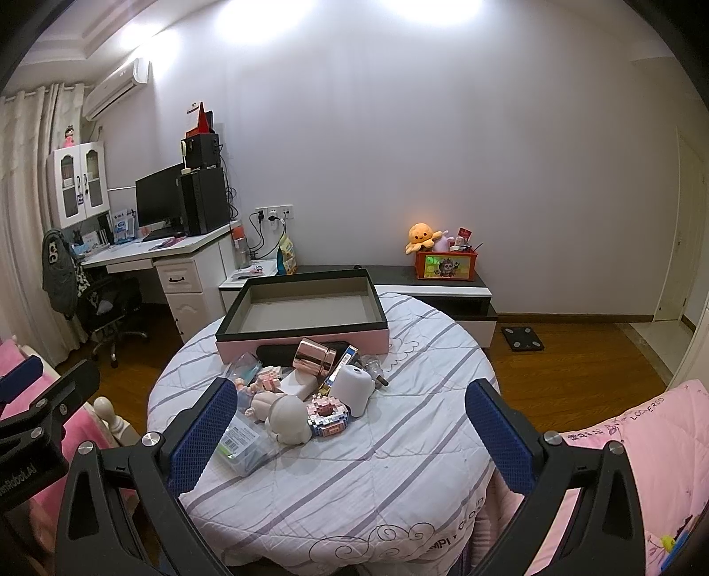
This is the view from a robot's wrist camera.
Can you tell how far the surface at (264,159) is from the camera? 4.7 feet
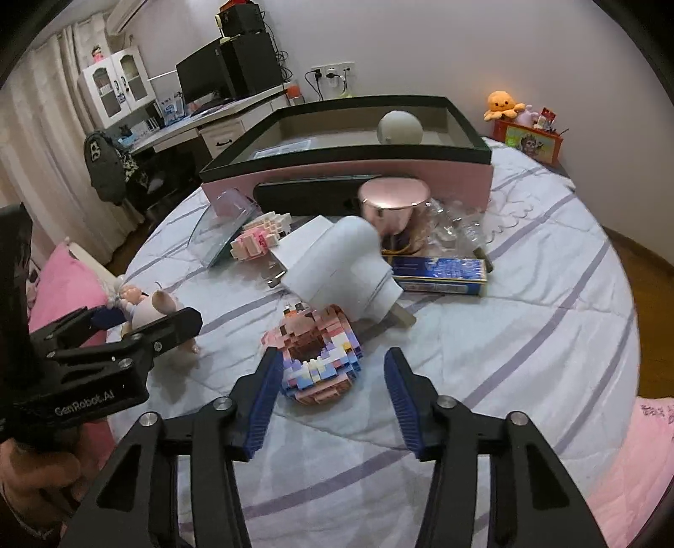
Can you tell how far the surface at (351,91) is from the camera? 3.6 feet
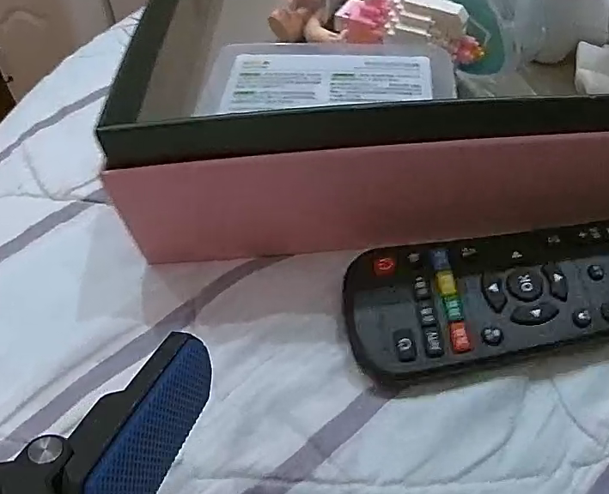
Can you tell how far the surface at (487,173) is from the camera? 0.5 feet
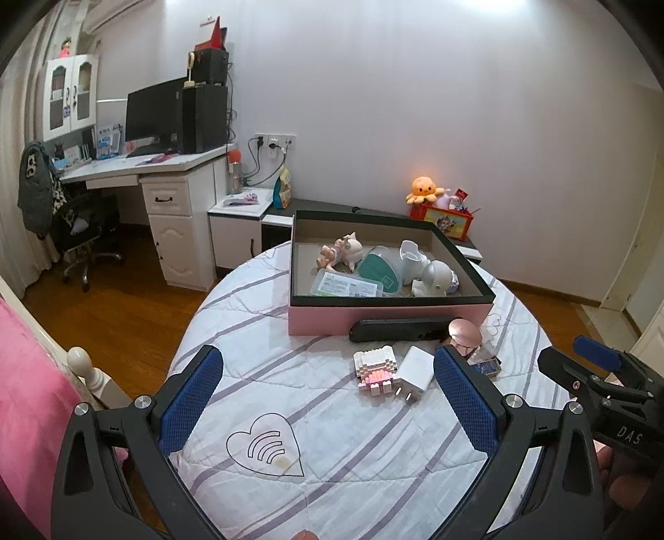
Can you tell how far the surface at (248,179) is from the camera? 4.7 feet
